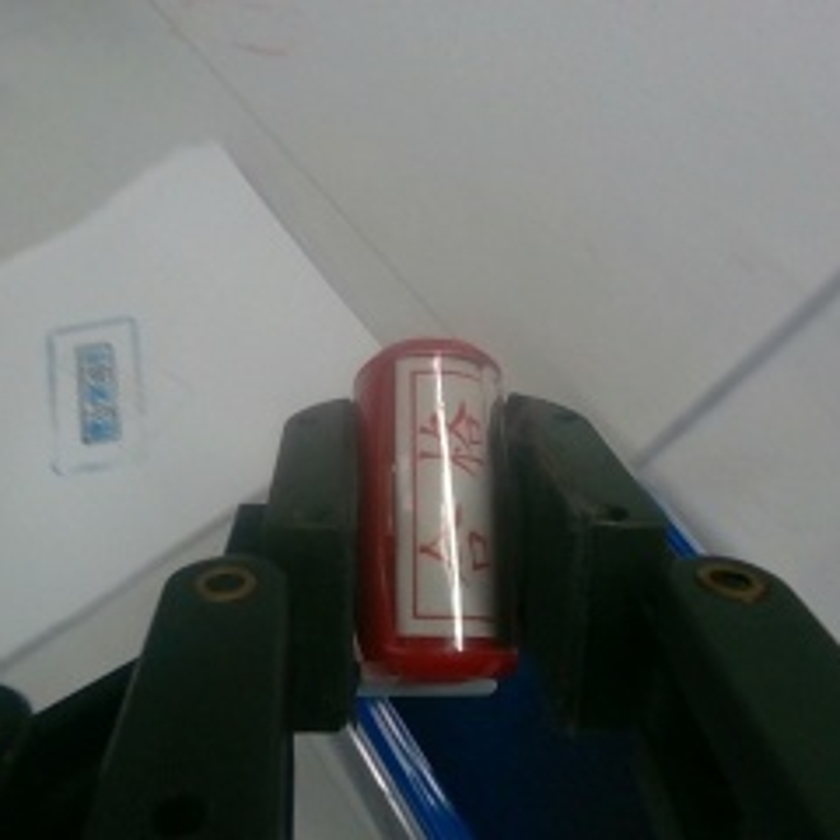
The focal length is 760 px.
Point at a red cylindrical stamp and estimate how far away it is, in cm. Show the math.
Location: (428, 390)
Opposite edges: (421, 340), (437, 679)
Apparent size = sqrt((437 - 421)^2 + (679 - 340)^2) = 339 px
Real size: about 4.1 cm
Depth = focal length * real size / apparent size = 760 * 4.1 / 339 = 9.2 cm
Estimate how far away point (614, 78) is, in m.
0.261
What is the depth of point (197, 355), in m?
0.206
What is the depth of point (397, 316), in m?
0.215
